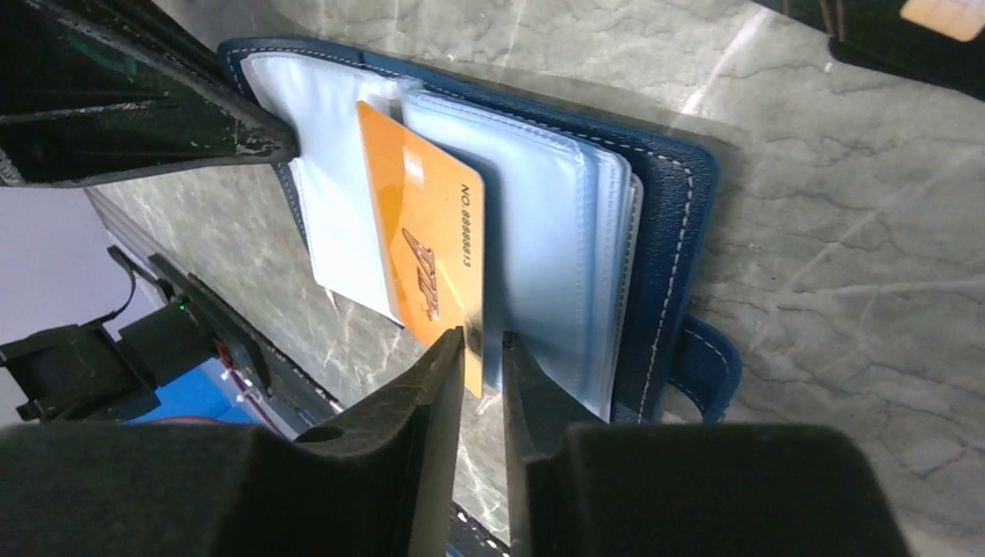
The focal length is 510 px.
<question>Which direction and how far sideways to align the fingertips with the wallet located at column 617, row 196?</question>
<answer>28 mm to the right</answer>
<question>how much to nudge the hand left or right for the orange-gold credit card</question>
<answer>13 mm to the left</answer>
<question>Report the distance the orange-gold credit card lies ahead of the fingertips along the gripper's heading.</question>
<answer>around 19 mm</answer>
